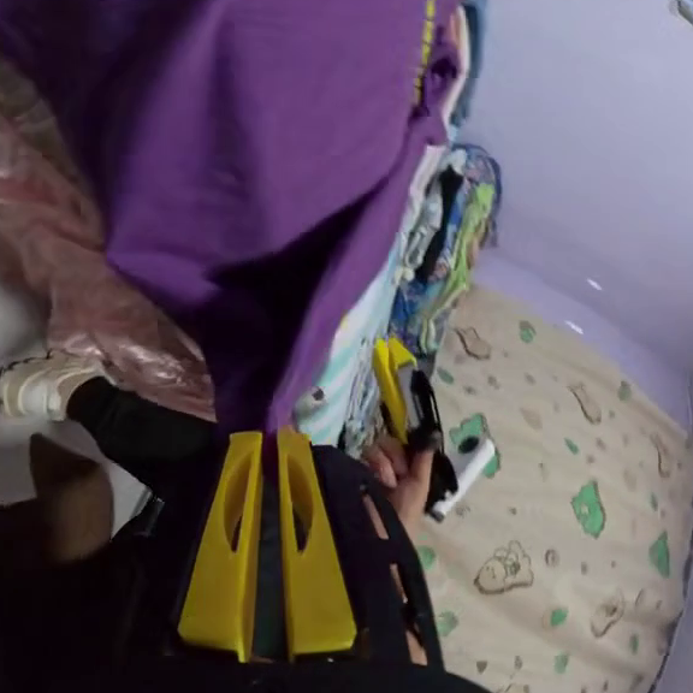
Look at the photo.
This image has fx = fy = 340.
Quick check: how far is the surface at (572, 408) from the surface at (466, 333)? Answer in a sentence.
Taking depth into account, the surface at (572, 408) and the surface at (466, 333) are 0.78 m apart.

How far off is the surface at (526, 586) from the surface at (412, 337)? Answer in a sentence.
Measured in 3D, the distance from the surface at (412, 337) to the surface at (526, 586) is 1.41 m.

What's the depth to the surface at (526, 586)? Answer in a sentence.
The z-distance from the camera to the surface at (526, 586) is 1.27 m.

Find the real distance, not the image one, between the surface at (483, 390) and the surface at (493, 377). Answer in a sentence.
The straight-line distance between the surface at (483, 390) and the surface at (493, 377) is 0.13 m.

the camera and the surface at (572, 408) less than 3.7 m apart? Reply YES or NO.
YES

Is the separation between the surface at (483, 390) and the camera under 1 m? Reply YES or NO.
NO

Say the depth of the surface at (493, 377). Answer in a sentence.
Looking through the camera, the surface at (493, 377) is about 1.84 m away.

